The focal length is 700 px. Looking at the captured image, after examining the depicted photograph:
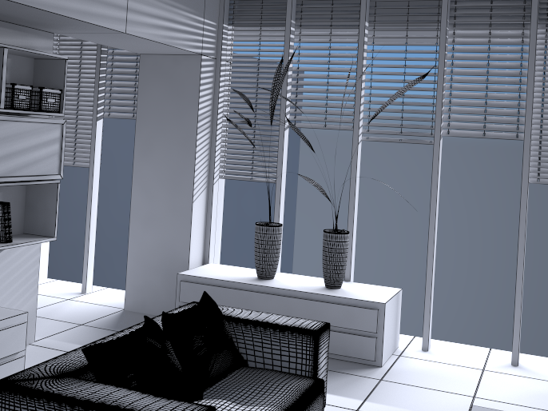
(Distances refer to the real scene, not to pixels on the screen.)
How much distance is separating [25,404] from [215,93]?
373 cm

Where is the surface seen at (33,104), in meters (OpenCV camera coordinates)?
(-1.56, -0.66, 4.56)

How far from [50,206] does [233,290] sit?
59.2 inches

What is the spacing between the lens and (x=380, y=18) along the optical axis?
5.81 meters

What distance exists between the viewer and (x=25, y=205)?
16.1ft

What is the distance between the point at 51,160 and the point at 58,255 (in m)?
7.92

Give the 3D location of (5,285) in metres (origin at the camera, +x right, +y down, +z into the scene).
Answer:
(-1.81, 0.53, 4.86)

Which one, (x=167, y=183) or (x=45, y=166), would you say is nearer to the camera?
(x=45, y=166)

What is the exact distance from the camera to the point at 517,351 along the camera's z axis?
529cm

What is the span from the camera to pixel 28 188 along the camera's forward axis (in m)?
4.90

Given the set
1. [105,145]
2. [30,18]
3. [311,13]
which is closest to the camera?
[30,18]

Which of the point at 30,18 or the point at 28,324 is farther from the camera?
the point at 28,324

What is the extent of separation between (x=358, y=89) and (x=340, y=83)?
0.24 meters

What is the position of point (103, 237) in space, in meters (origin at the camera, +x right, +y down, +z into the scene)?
(-3.12, 0.58, 13.05)

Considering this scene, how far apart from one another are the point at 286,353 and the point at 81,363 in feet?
3.93

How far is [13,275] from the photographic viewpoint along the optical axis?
493cm

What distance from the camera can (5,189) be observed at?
4732 mm

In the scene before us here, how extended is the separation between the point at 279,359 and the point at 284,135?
240 centimetres

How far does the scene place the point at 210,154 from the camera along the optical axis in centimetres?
613

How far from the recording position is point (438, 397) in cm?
457

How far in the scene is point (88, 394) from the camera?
277 centimetres

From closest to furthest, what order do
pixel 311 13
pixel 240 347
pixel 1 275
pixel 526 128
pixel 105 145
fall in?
pixel 240 347, pixel 1 275, pixel 526 128, pixel 311 13, pixel 105 145

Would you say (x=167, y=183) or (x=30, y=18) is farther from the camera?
(x=167, y=183)
